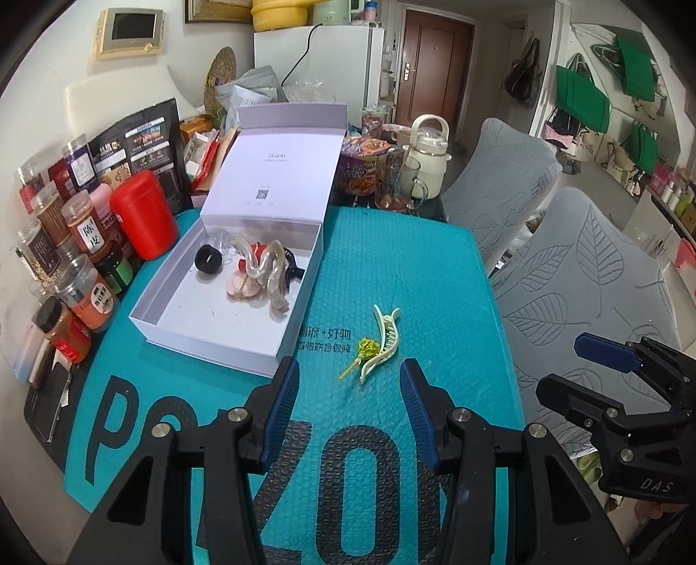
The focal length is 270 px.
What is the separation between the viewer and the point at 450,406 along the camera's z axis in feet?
0.268

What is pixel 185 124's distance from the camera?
1.698 ft

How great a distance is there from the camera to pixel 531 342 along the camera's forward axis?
376 millimetres

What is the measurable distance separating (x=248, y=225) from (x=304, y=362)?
242 mm

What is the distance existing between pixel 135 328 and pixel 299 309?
27.1cm

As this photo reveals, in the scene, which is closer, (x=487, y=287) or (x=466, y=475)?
(x=466, y=475)

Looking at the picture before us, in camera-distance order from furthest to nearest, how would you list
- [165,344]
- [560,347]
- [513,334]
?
1. [513,334]
2. [560,347]
3. [165,344]

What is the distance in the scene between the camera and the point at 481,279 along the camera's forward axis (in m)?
0.396

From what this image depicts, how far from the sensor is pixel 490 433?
0.064 m

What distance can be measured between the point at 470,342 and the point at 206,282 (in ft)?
1.300

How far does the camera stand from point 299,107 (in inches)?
15.95

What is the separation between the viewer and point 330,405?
0.276 meters

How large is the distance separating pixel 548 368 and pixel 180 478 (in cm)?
47.2

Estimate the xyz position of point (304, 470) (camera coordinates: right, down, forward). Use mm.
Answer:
(-43, 180, 227)

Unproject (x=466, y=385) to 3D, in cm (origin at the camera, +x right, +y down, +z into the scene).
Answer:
(14.7, 11.2, 29.2)

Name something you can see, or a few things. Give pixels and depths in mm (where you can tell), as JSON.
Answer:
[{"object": "glass mug", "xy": [398, 182]}, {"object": "black ring", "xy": [208, 260]}, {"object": "wavy pearly clip", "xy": [272, 274], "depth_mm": 337}]

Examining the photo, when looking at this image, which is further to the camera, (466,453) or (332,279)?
(332,279)

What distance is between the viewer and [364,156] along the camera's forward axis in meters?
0.480
